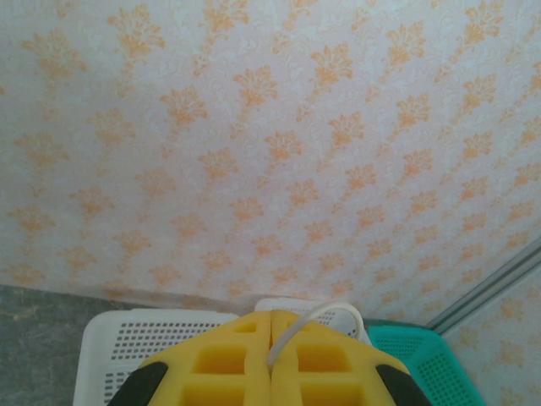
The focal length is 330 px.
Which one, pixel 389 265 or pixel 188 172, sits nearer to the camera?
pixel 188 172

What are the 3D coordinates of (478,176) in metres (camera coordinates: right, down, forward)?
(0.361, -0.047, 0.560)

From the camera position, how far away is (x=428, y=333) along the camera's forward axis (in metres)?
0.82

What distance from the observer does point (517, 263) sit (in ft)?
2.37

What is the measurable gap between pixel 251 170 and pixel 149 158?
0.14 meters

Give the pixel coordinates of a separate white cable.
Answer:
(297, 325)

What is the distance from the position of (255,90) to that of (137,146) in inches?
6.67

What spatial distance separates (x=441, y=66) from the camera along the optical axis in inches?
16.71

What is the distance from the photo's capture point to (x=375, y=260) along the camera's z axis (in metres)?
0.67

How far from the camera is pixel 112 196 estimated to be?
1.554 ft

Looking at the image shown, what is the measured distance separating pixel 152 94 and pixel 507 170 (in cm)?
57.5

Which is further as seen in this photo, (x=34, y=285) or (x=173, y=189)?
(x=34, y=285)

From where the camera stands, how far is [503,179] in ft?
1.88

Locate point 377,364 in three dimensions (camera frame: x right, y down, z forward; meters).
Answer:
(0.021, 0.031, 0.064)

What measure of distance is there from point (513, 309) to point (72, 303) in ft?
2.96

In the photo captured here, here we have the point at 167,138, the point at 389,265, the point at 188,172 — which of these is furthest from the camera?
the point at 389,265

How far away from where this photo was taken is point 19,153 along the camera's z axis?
412 millimetres

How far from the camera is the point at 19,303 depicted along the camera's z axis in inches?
21.05
